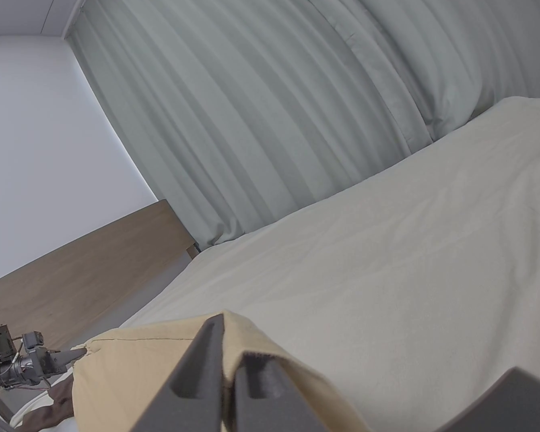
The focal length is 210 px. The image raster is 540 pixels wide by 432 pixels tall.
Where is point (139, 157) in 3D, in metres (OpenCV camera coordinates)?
(-0.873, -0.401, 1.203)

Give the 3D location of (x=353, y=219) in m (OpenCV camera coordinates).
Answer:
(0.258, 0.012, 0.641)

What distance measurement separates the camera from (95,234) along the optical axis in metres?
0.86

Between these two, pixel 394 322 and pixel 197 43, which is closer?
pixel 394 322

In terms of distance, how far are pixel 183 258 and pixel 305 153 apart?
0.98 metres

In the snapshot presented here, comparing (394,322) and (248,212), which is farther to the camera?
(248,212)

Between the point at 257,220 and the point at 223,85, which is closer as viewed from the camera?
the point at 223,85

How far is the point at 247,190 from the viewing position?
3.930 feet

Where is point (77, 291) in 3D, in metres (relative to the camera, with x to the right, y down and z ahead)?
(-0.868, 0.368, 0.676)

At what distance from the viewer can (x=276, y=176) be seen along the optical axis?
110.2cm

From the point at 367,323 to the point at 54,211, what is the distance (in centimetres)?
137.1

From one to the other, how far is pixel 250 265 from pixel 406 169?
684 mm

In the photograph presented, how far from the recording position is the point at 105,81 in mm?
1049

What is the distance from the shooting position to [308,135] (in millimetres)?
965

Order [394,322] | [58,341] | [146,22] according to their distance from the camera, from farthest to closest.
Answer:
[146,22], [58,341], [394,322]

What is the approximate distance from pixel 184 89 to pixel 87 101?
910mm

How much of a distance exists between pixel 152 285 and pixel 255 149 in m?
0.95

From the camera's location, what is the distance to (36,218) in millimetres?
645

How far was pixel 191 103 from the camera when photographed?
1.05 metres

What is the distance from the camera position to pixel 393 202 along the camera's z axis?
0.57 metres

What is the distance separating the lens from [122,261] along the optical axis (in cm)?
92.8

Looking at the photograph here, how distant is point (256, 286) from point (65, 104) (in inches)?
68.71

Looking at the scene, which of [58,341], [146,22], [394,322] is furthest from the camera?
[146,22]
